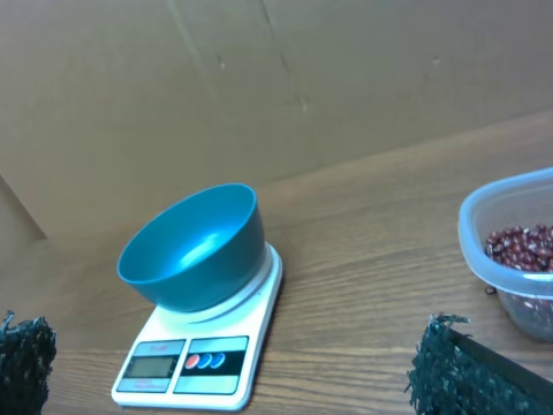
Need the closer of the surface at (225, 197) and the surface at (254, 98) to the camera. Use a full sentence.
From the camera's viewpoint, the closer of the surface at (225, 197) and the surface at (254, 98) is the surface at (225, 197).
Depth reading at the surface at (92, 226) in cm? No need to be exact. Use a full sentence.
From the look of it, the surface at (92, 226) is 89 centimetres from the camera.
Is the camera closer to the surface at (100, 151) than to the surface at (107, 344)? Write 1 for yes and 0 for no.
0
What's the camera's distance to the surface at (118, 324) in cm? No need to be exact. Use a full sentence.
In camera coordinates, the surface at (118, 324) has a depth of 48 centimetres.
